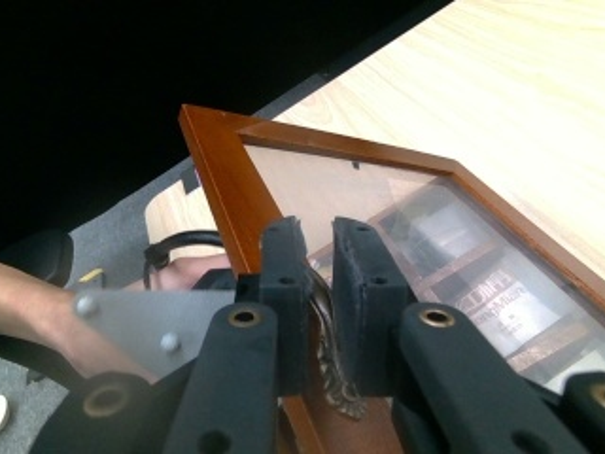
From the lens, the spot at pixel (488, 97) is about 398 millimetres away.
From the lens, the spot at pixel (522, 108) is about 374 millimetres away.
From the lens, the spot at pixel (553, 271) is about 241 millimetres away.
